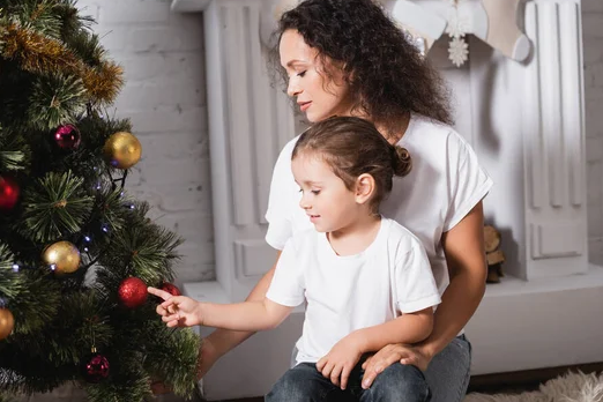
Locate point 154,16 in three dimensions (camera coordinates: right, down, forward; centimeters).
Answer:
(-43, -54, 245)

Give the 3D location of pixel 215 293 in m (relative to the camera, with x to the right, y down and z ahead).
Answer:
(-0.24, 0.26, 2.34)

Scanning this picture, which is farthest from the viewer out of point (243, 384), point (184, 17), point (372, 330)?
point (184, 17)

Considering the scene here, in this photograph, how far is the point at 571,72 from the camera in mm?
2393

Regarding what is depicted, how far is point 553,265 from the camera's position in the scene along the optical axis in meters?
2.43

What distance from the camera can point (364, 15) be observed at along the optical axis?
153 centimetres

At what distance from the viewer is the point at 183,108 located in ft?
8.19

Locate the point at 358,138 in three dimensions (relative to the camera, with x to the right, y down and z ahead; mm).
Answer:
(90, -99, 1309)

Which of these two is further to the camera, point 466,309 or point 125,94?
point 125,94

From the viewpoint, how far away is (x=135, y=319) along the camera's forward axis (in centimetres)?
147

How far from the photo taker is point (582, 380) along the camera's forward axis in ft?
6.46

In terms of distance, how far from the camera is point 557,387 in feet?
6.48

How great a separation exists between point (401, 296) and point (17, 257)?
620mm

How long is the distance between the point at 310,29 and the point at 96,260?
56 centimetres

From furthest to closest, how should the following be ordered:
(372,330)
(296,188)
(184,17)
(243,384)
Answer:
(184,17) > (243,384) > (296,188) > (372,330)

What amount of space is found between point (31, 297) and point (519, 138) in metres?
1.60

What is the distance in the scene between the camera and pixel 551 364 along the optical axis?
7.50 feet

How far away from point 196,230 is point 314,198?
1278mm

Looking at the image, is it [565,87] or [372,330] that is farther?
[565,87]

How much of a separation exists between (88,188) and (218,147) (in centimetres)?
95

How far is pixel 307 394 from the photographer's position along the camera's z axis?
128 cm

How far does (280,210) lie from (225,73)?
0.75m
